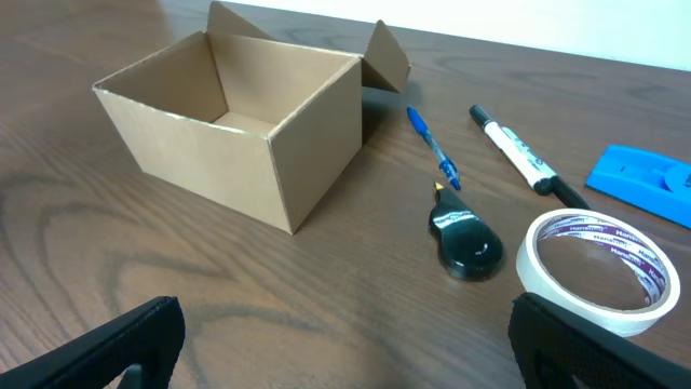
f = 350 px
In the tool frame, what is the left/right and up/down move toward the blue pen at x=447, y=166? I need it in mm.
right 98 mm, down 44 mm

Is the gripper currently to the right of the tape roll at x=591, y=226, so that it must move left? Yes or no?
no

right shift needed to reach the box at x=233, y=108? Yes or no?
no

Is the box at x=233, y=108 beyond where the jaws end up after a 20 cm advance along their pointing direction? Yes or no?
yes

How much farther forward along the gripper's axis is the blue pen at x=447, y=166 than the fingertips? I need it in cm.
24.1 cm

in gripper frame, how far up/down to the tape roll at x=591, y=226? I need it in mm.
down 62 mm

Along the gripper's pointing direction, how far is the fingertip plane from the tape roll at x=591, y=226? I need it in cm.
16.1 cm

